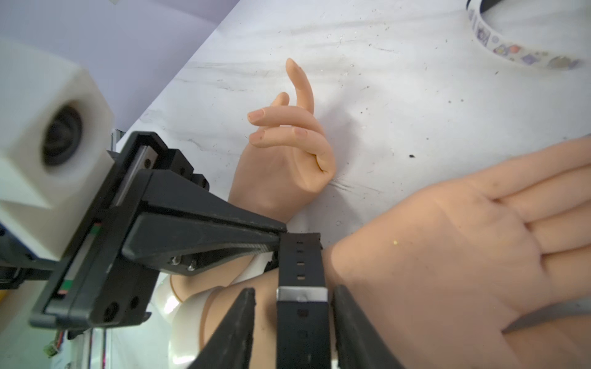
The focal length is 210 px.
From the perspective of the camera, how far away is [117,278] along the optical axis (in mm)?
98

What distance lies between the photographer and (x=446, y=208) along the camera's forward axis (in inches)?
4.27

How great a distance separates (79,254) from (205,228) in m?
0.056

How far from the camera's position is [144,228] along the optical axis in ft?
0.343

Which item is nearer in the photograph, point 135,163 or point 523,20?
point 135,163

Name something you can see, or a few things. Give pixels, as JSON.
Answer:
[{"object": "black watch", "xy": [300, 265]}]

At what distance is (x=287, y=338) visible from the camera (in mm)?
76

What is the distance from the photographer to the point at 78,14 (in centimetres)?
35.8

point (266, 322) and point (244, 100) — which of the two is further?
point (244, 100)

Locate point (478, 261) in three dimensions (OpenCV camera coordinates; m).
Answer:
(0.093, 0.037, 0.102)

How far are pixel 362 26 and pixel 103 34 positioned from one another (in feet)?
1.543

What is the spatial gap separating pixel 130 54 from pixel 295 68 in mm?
452

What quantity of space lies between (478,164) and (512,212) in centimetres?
3.6

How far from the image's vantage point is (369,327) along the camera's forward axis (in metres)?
0.068

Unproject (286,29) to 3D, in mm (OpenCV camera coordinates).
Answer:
(-8, -210, 308)

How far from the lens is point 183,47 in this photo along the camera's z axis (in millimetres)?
458

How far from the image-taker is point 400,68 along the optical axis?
0.190m

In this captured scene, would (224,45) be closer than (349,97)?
No
